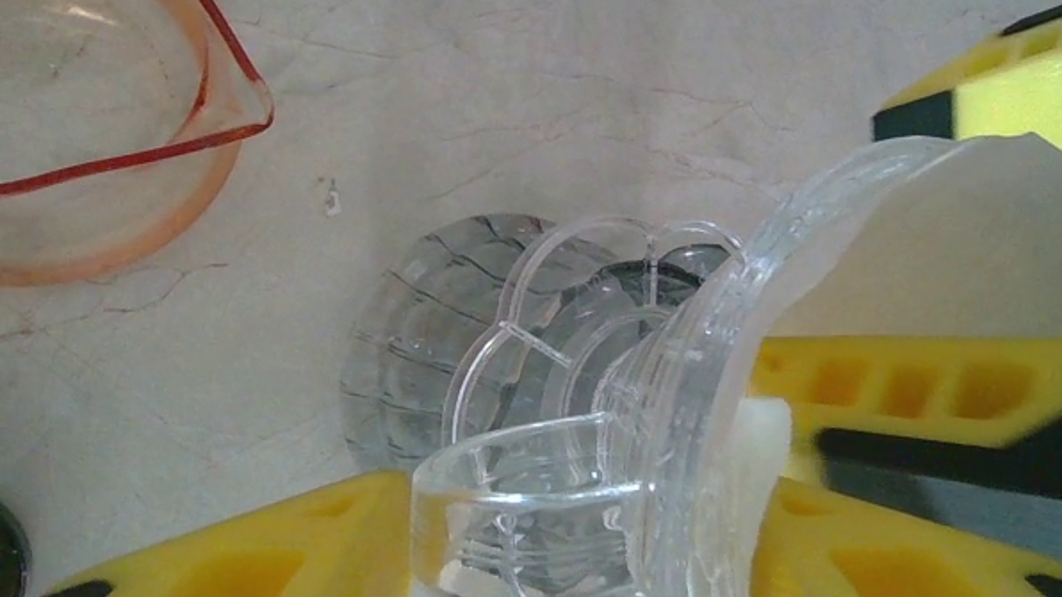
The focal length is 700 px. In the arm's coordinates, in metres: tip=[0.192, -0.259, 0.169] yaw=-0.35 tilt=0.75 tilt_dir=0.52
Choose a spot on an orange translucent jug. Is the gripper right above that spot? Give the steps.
Orange translucent jug: pixel (89, 134)
Where the gripper would land: (319, 394)
Error right in the picture ≈ -0.065 m
Error up in the picture ≈ 0.076 m
Picture right, in the arm's axes = (cos(yaw), sin(yaw)) = (cos(-0.35), sin(-0.35)) = (0.939, -0.343)
Picture up, in the arm's axes = (-sin(yaw), cos(yaw)) = (0.343, 0.939)
Move = error right × picture right + error up × picture up = -0.065 × (0.939, -0.343) + 0.076 × (0.343, 0.939) = (-0.035, 0.094) m
Goal = tip + move = (0.192, -0.259) + (-0.035, 0.094) = (0.157, -0.165) m
Distance to move = √((-0.035)² + 0.094²) = 0.100 m
Lined up (within 0.02 m)? 0.100 ≥ 0.02, so no
